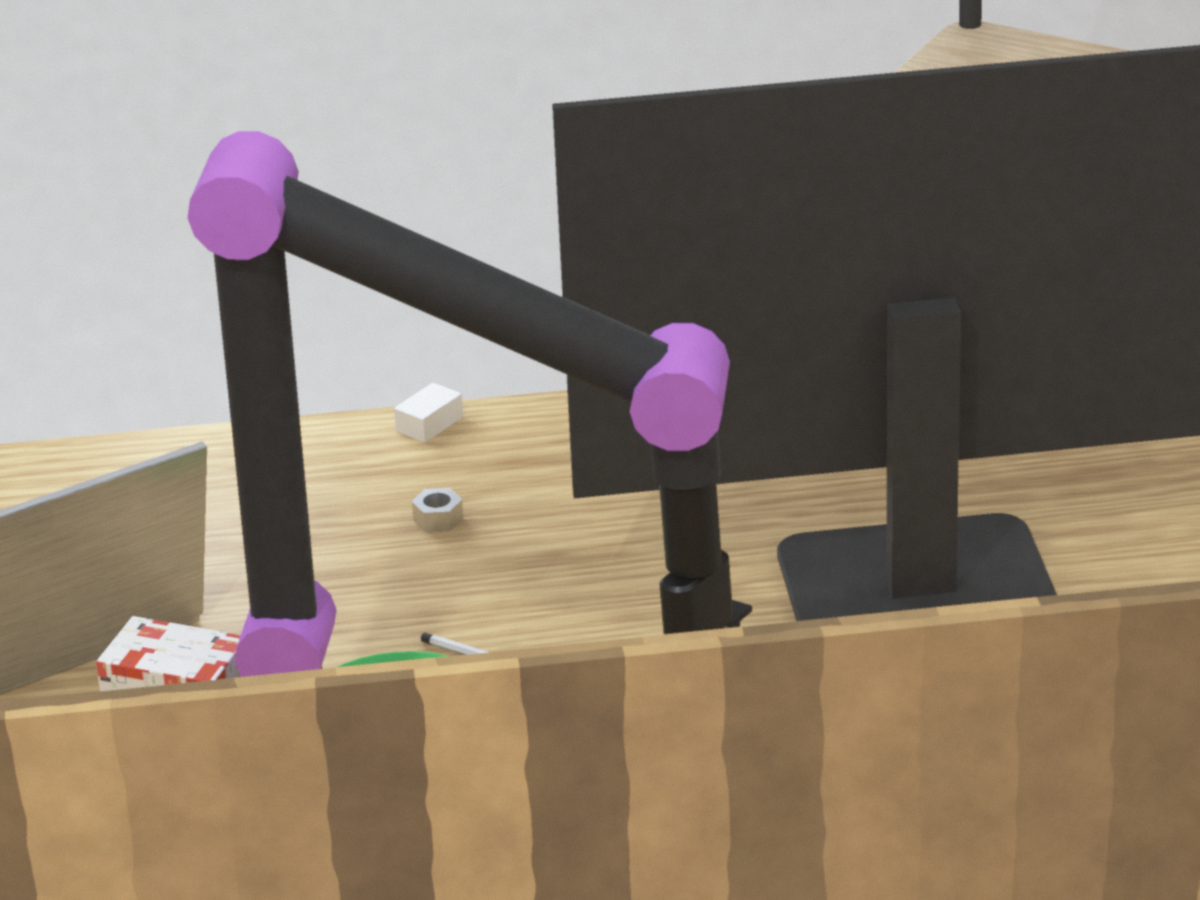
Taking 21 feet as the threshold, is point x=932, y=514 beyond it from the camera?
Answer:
No
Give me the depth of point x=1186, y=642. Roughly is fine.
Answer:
7 feet
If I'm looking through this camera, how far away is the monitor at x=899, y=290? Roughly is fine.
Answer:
9 feet
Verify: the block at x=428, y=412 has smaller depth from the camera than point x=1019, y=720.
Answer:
No
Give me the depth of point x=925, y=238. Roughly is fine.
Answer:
9 feet
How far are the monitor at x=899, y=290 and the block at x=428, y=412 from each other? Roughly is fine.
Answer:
2 feet
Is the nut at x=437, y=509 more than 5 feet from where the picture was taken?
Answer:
Yes
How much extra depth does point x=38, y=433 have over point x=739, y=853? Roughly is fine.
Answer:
7 feet
